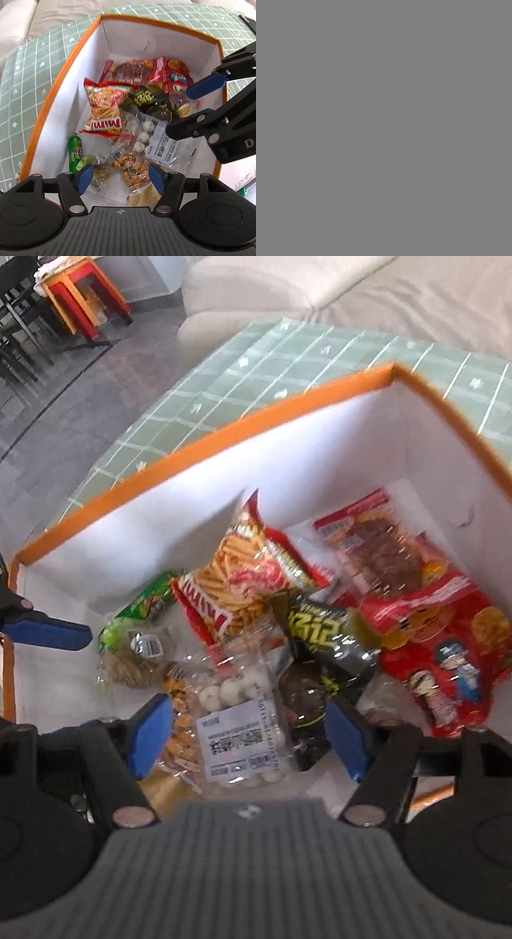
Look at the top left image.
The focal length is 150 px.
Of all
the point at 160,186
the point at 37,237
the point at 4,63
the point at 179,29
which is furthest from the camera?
the point at 4,63

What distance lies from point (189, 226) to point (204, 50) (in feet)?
0.86

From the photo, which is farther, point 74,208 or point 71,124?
point 71,124

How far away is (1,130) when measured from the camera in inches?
10.60

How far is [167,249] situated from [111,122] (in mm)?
179

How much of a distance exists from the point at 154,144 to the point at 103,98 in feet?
0.31

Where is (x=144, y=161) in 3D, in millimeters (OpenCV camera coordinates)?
(23, 47, 207)

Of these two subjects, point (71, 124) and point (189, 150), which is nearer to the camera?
point (189, 150)

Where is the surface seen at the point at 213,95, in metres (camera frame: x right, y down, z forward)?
(0.124, -0.047, 0.183)

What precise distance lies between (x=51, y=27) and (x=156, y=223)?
1.916 ft

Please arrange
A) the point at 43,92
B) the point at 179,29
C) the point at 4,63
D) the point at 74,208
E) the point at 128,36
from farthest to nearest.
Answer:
the point at 4,63 > the point at 43,92 > the point at 128,36 > the point at 179,29 > the point at 74,208

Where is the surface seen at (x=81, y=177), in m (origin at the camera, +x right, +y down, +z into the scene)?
(-0.034, 0.037, 0.101)

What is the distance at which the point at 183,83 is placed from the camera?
244mm

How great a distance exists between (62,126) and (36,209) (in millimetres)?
176

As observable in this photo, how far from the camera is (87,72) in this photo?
9.41 inches

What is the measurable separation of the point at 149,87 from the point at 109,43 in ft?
0.45

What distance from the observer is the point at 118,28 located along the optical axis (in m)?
0.22

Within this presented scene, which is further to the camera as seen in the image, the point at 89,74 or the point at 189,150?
the point at 89,74

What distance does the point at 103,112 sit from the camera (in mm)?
198

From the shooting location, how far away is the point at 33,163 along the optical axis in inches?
6.04

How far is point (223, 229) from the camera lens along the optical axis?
0.127 feet

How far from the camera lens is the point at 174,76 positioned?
0.25 m

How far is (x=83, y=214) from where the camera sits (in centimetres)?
5.6
